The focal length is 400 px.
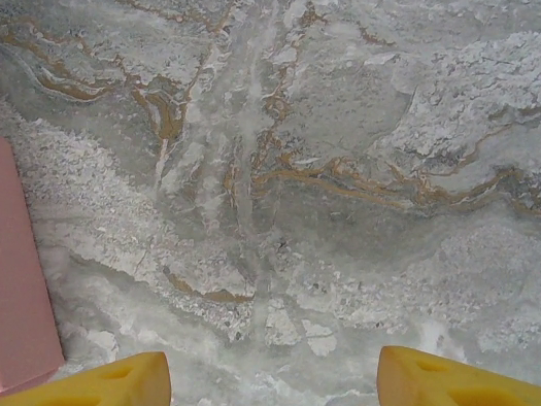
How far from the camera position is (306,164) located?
0.583 ft

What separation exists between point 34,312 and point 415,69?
191 millimetres

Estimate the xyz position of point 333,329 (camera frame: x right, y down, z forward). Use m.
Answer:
(0.026, 0.053, 0.167)

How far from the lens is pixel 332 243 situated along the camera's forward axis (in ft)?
0.57

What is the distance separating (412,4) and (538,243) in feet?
0.40

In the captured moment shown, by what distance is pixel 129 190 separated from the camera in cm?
17.7

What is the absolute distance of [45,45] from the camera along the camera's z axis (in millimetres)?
188

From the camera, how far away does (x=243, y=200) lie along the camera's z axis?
0.577ft

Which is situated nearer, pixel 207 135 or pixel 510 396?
pixel 510 396

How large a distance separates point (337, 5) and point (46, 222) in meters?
0.16

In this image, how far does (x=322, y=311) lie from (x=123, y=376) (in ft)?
0.34

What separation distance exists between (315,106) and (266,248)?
0.07 meters

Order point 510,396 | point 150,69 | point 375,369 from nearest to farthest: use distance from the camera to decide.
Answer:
point 510,396
point 375,369
point 150,69

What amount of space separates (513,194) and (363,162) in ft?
0.22

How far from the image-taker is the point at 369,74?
184mm

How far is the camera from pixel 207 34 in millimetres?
188

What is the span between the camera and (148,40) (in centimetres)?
18.8

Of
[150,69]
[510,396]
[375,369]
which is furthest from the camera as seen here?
[150,69]

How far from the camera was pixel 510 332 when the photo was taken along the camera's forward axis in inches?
6.53

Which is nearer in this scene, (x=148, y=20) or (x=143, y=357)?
(x=143, y=357)

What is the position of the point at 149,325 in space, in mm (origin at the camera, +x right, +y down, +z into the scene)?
(-51, 52, 168)

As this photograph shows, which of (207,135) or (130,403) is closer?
(130,403)

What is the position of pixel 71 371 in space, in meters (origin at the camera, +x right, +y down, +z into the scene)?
(-0.084, 0.071, 0.165)
